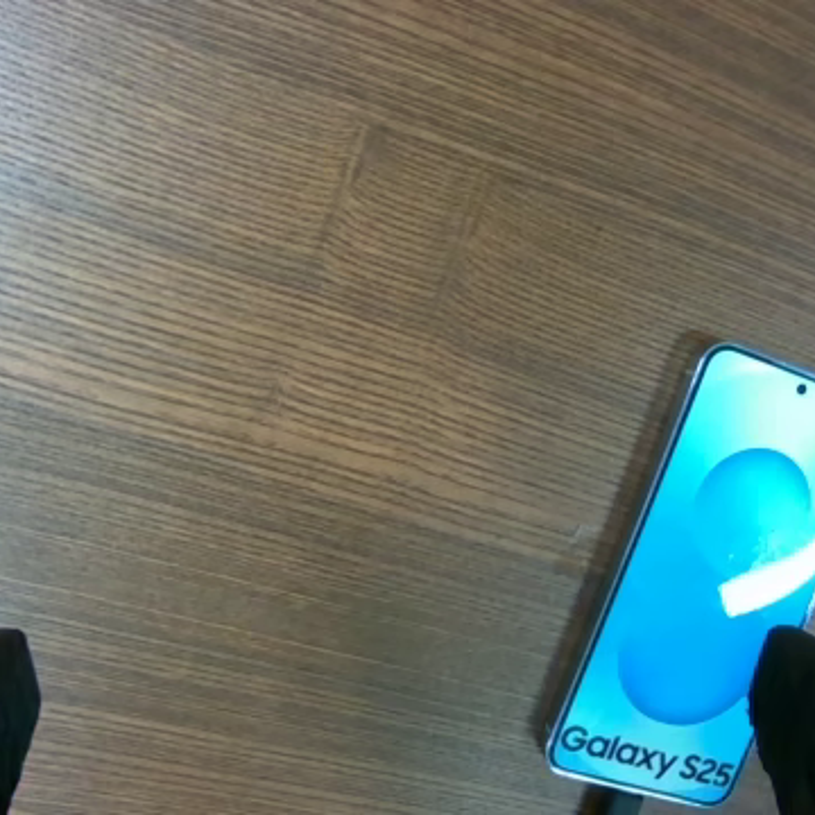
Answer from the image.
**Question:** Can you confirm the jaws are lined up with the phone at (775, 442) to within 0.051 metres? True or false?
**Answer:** false

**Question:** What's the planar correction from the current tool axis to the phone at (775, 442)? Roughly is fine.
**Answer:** right 12 centimetres / down 4 centimetres

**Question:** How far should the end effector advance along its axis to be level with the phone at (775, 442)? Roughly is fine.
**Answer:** 13 centimetres

